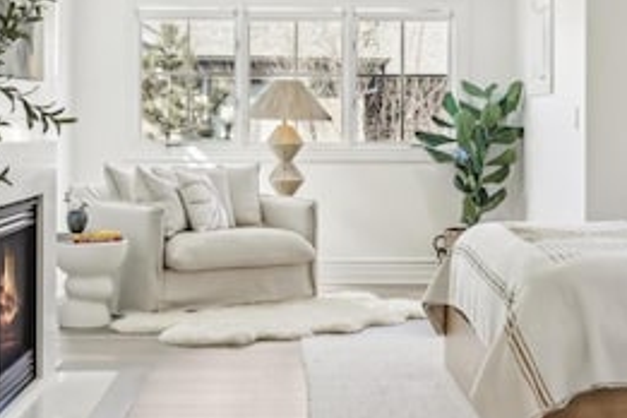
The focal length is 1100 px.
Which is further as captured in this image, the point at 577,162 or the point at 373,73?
the point at 373,73

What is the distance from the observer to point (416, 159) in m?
8.31

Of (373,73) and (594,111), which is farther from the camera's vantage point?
(373,73)

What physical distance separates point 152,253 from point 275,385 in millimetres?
1916

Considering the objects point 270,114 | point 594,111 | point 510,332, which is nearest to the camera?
point 510,332

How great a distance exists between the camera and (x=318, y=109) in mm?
7896

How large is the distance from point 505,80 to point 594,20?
192cm

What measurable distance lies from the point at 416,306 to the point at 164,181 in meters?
1.78

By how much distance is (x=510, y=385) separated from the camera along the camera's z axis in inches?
145

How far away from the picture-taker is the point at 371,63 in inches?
330

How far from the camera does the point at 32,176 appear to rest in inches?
184

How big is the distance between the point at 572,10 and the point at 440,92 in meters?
1.89

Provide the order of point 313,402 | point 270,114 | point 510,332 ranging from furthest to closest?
point 270,114
point 313,402
point 510,332

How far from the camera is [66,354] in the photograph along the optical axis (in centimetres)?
567

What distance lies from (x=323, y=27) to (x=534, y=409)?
17.4 ft

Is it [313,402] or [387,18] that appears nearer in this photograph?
[313,402]

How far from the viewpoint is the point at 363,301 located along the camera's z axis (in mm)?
7115

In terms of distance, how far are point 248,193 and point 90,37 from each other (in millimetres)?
1914

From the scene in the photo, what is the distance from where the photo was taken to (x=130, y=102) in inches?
324

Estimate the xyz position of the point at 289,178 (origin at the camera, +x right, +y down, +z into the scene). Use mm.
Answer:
(-169, -219, 7871)

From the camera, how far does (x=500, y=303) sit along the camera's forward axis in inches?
154

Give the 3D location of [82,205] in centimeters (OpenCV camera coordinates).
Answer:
(-140, -3, 674)

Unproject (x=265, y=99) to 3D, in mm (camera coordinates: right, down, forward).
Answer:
(-344, -789, 7886)
